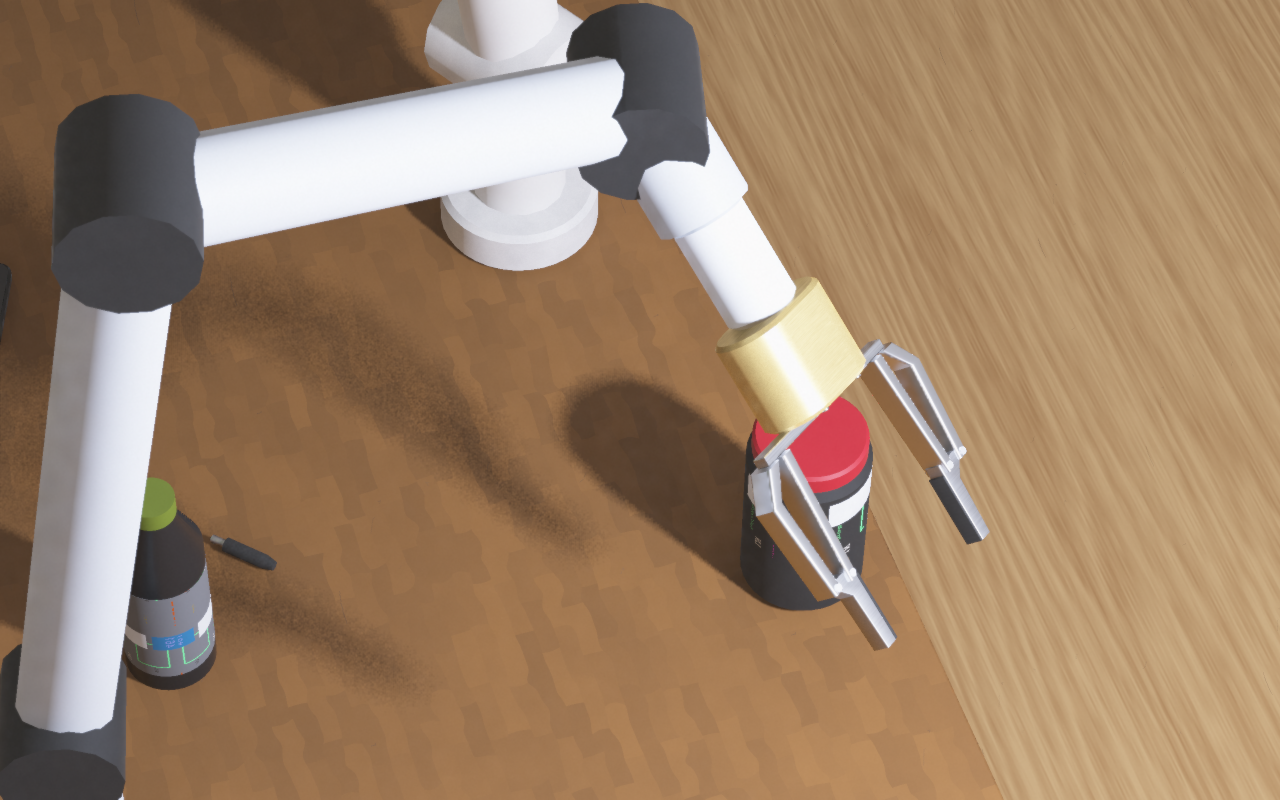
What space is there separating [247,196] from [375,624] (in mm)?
636

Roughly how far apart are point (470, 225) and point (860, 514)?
1.238 ft

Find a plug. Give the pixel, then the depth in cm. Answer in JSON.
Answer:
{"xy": [244, 552], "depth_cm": 250.0}

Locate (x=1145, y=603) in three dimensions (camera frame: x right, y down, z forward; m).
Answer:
(0.422, 0.170, 3.285)

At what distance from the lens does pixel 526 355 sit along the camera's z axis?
261.6 cm

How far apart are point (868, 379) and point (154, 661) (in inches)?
20.46

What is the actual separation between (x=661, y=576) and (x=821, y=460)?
167 millimetres

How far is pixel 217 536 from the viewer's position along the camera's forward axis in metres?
2.510

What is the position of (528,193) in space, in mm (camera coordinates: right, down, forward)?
(-75, -138, 2631)

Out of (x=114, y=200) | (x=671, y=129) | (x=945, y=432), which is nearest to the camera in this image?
(x=114, y=200)

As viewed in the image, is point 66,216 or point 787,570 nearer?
point 66,216

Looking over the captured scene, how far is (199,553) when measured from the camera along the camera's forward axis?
2.370 metres

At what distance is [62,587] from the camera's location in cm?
206.7

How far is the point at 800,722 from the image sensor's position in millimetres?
2435

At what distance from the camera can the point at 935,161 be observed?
11.788 ft

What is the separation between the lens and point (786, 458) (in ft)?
6.887

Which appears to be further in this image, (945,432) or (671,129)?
(945,432)

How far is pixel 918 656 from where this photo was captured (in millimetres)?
2467
